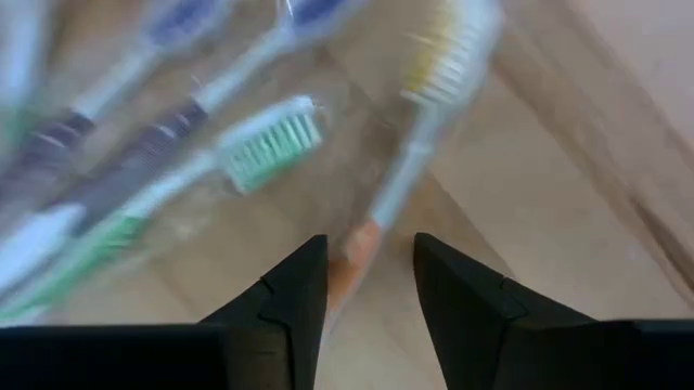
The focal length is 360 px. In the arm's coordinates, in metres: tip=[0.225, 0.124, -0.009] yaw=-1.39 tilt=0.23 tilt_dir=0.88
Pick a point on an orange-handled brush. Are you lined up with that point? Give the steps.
Orange-handled brush: pixel (407, 185)
Spot straight below the gripper: (380, 254)
Offset right in the picture ≈ 0.007 m
Offset up in the picture ≈ 0.022 m
Picture right, in the arm's axes = (cos(yaw), sin(yaw)) = (cos(-1.39), sin(-1.39)) = (0.180, -0.984)
Picture up, in the arm's axes = (-sin(yaw), cos(yaw)) = (0.984, 0.180)
Move = offset right × picture right + offset up × picture up = 0.007 × (0.180, -0.984) + 0.022 × (0.984, 0.180) = (0.023, -0.003) m
Goal = tip + move = (0.225, 0.124) + (0.023, -0.003) = (0.248, 0.121) m
Length of the move = √(0.023² + (-0.003)²) = 0.023 m
Lined up (within 0.02 m)? 0.023 ≥ 0.02, so no
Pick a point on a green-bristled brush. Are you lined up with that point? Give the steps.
Green-bristled brush: pixel (234, 152)
Spot straight below the gripper: (380, 254)
Offset right in the picture ≈ -0.043 m
Offset up in the picture ≈ 0.031 m
Picture right, in the arm's axes = (cos(yaw), sin(yaw)) = (cos(-1.39), sin(-1.39)) = (0.180, -0.984)
Picture up, in the arm's axes = (-sin(yaw), cos(yaw)) = (0.984, 0.180)
Move = offset right × picture right + offset up × picture up = -0.043 × (0.180, -0.984) + 0.031 × (0.984, 0.180) = (0.023, 0.048) m
Goal = tip + move = (0.225, 0.124) + (0.023, 0.048) = (0.248, 0.172) m
Length of the move = √(0.023² + 0.048²) = 0.053 m
Lined up (within 0.02 m)? 0.053 ≥ 0.02, so no
